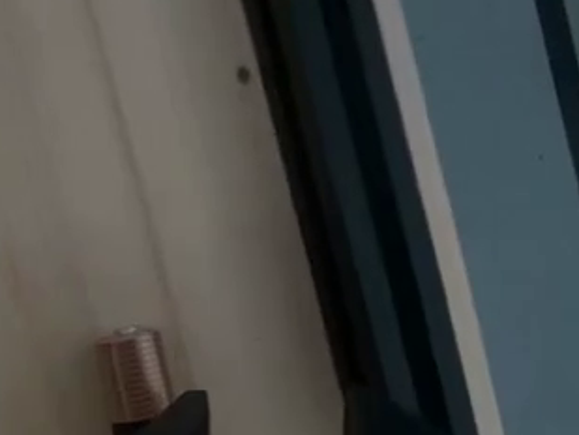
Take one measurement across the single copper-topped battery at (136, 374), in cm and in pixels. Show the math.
True span ≈ 1.3 cm
Opposite edges: (106, 380), (164, 369)
Span in the image = sqrt((164 - 106)^2 + (380 - 369)^2) = 59 px
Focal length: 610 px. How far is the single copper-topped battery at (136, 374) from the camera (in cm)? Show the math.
Distance = focal length * true span / span in the image = 610 * 1.3 / 59 = 13.4 cm
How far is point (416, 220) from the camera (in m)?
0.127
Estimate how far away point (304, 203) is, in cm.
13.8
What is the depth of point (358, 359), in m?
0.137
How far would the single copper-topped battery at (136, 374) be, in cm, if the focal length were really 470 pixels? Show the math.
Distance = focal length * true span / span in the image = 470 * 1.3 / 59 = 10.4 cm
